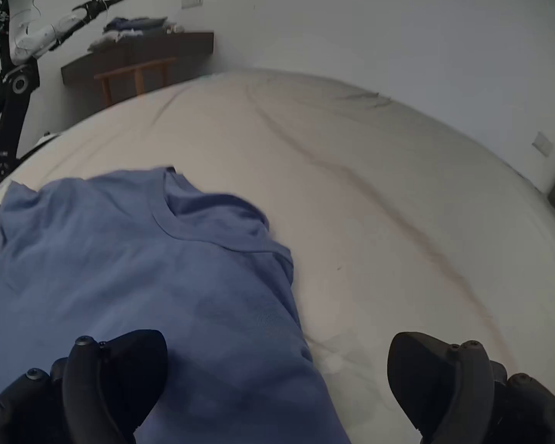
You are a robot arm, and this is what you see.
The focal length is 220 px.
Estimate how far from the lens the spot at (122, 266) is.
Roughly 12 centimetres.
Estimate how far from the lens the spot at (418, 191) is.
Roughly 27 centimetres.
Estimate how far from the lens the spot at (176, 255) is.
Roughly 13 centimetres.
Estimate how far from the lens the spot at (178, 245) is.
Roughly 14 centimetres.
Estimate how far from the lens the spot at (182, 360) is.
Roughly 9 centimetres.
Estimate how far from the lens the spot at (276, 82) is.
Roughly 69 centimetres.
